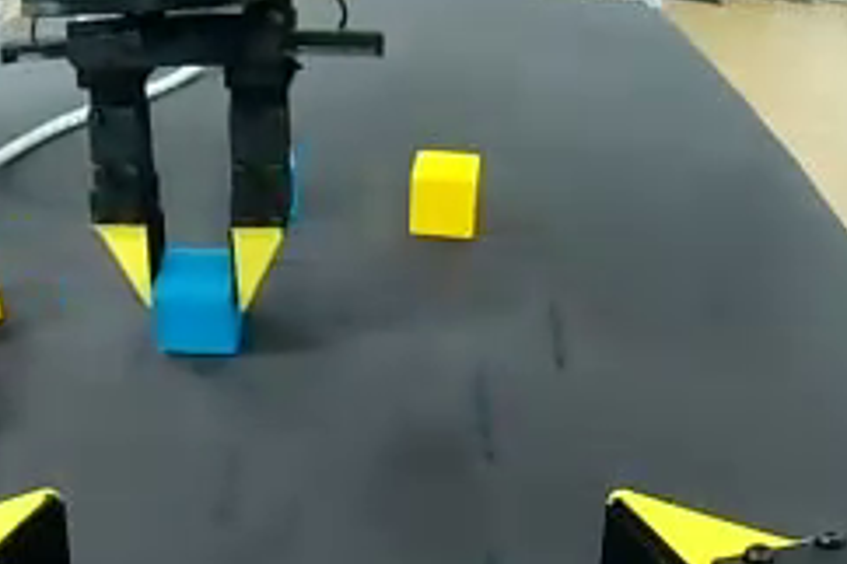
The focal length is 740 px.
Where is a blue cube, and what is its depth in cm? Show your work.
Position in the image: (194, 296)
Edges: (197, 250), (197, 355)
Apparent size = 355 - 250 = 105 px
Real size: about 4.1 cm
Distance from the camera = focal length * real size / apparent size = 740 * 4.1 / 105 = 28.9 cm
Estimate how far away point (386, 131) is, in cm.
44.4
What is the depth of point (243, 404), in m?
0.259
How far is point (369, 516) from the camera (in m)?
0.218
